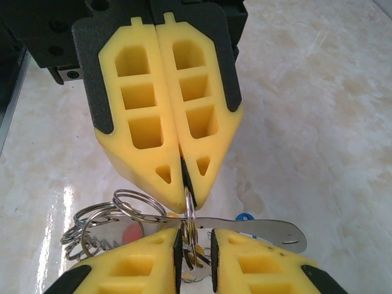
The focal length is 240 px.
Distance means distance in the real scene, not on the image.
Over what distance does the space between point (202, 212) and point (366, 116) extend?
29.4cm

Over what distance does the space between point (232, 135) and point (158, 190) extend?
3.2cm

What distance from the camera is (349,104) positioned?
0.369m

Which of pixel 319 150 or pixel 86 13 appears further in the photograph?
pixel 319 150

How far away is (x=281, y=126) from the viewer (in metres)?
0.334

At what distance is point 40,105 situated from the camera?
316 mm

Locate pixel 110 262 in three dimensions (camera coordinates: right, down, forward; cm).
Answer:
(-2.4, 3.1, 6.6)

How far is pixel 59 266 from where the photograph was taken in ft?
0.724

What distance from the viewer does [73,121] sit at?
0.307m

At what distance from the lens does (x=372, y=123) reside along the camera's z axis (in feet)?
1.154

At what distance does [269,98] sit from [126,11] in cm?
31.1

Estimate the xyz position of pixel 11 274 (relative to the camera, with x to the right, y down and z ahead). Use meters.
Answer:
(-0.166, 0.112, 0.214)

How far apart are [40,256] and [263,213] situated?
0.744 ft

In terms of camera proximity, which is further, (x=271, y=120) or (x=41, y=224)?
(x=271, y=120)

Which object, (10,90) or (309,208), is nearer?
(309,208)

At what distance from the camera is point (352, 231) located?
264mm

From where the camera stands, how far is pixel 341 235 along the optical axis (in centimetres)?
26.0
